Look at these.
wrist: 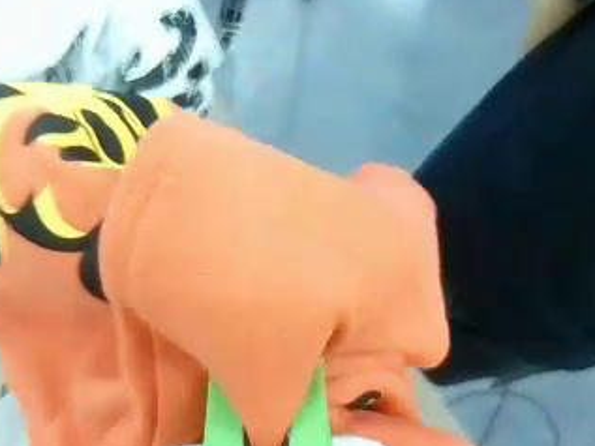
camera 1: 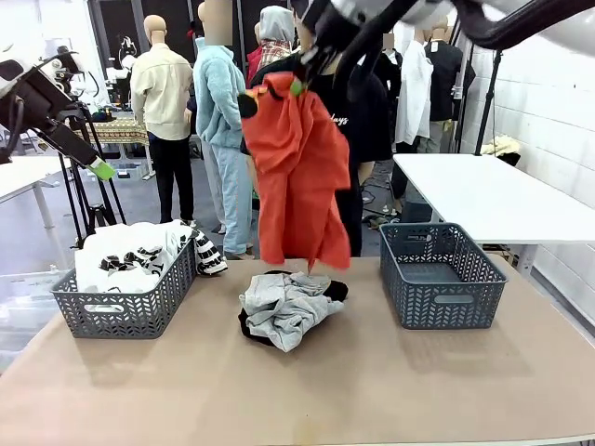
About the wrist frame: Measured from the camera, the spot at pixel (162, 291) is 12 cm away.
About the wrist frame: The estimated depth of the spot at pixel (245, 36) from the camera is 181 cm.
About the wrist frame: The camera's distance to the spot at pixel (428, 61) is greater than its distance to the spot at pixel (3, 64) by 135 cm.
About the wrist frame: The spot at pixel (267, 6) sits 186 cm from the camera.
